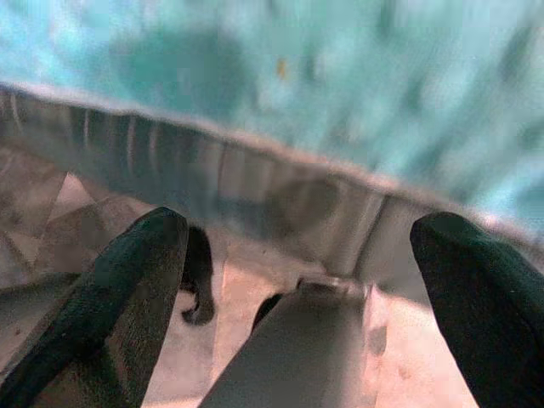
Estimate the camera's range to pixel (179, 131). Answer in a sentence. The depth of pixel (179, 131) is 17.2 cm.
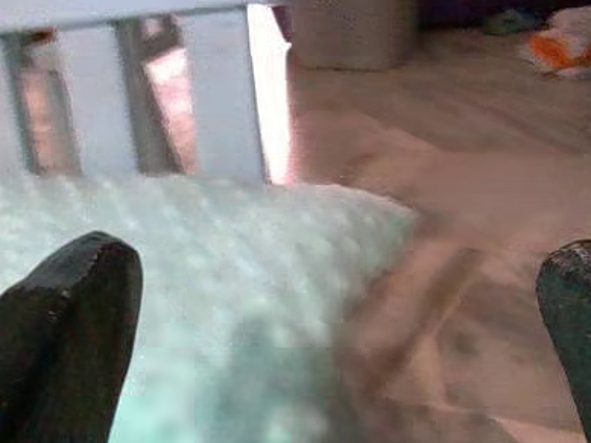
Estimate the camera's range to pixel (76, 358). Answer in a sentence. The depth of pixel (76, 358) is 7.4 cm.
